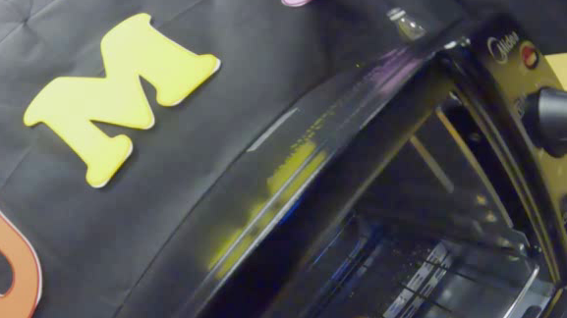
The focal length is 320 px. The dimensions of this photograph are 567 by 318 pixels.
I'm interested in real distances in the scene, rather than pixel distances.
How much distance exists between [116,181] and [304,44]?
0.498 meters

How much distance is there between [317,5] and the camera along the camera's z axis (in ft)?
2.251

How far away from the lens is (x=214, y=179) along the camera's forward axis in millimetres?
588

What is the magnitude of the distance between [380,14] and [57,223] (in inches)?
35.93

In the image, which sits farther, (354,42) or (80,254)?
(354,42)

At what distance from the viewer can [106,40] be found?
581 millimetres

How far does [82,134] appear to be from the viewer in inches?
21.44

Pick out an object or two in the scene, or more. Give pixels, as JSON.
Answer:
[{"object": "oven", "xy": [320, 203]}]

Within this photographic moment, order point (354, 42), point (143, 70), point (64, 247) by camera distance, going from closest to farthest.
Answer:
point (64, 247), point (143, 70), point (354, 42)

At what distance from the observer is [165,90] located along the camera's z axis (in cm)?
59.7

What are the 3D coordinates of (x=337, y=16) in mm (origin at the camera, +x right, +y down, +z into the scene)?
(114, -411, 691)

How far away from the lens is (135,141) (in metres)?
0.572

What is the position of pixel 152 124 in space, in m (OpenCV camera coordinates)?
(-0.256, -0.092, 0.583)

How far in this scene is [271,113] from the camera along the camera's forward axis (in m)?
0.624

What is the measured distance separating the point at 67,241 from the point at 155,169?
0.807 ft

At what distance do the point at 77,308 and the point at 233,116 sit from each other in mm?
526

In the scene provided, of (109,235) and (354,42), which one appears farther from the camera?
(354,42)

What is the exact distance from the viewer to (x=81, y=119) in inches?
21.56
